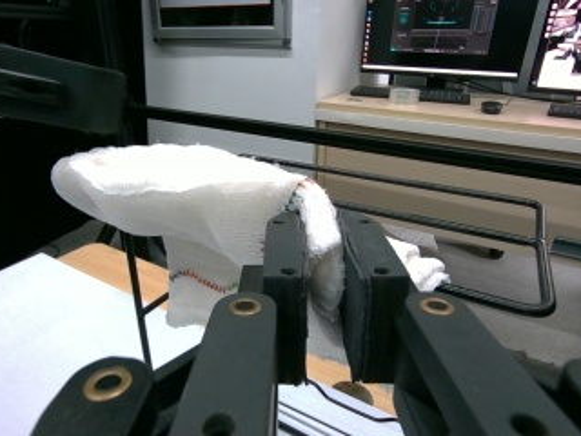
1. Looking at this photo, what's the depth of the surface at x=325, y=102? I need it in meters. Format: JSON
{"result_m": 1.411}
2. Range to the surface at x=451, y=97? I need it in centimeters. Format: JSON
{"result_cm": 142.6}
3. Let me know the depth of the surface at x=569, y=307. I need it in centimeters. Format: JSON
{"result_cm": 154.6}
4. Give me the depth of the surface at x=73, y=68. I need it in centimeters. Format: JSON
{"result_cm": 13.7}
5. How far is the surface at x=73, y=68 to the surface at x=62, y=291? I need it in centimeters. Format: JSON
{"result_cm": 52.4}
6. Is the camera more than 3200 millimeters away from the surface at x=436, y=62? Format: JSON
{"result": false}
